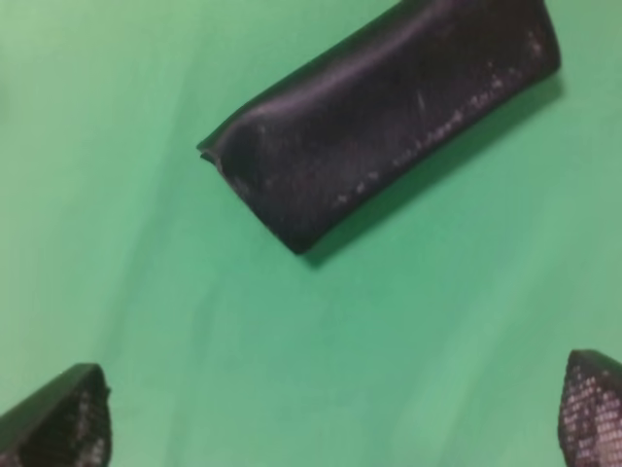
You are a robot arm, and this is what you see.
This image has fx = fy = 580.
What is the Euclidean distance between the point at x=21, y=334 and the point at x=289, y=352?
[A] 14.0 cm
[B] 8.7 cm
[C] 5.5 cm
A
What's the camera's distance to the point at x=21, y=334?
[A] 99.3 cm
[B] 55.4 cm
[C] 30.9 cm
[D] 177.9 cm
C
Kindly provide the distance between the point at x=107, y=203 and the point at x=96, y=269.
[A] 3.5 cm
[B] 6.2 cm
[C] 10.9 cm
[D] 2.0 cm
A
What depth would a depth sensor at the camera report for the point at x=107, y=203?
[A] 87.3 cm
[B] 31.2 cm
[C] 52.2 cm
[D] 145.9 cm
B
